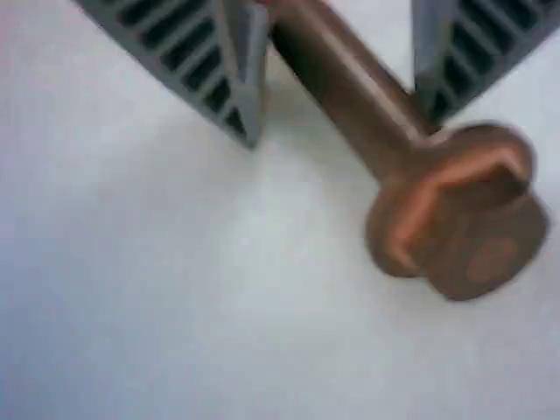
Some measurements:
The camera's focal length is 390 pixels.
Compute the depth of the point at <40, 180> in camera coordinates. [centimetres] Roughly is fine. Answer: Its depth is about 13 centimeters.
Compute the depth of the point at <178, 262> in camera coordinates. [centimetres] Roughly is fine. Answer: Its depth is about 14 centimeters.
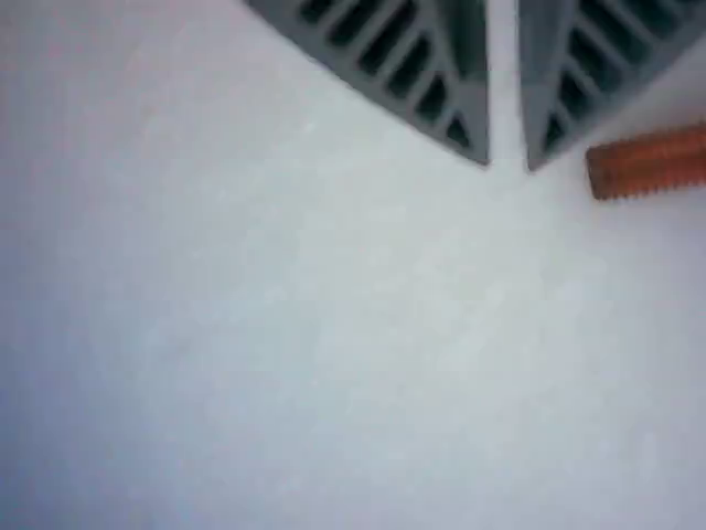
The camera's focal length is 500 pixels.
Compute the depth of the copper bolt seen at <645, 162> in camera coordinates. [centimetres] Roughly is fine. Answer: Its depth is about 19 centimeters.
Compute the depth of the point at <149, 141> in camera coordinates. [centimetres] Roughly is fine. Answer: Its depth is about 23 centimeters.
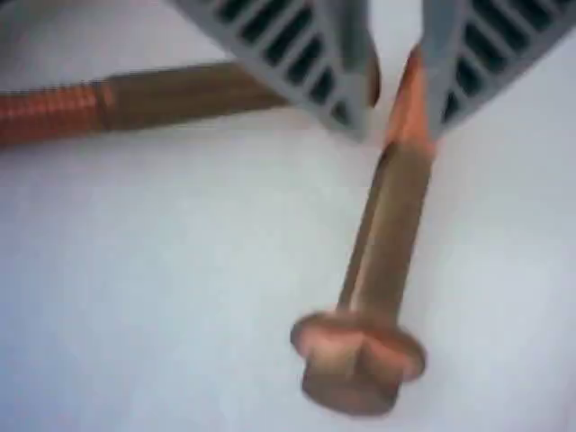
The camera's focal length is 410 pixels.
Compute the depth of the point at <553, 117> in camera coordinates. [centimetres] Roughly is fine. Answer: Its depth is about 14 centimeters.
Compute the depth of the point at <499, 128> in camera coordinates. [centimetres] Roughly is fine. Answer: Its depth is about 14 centimeters.
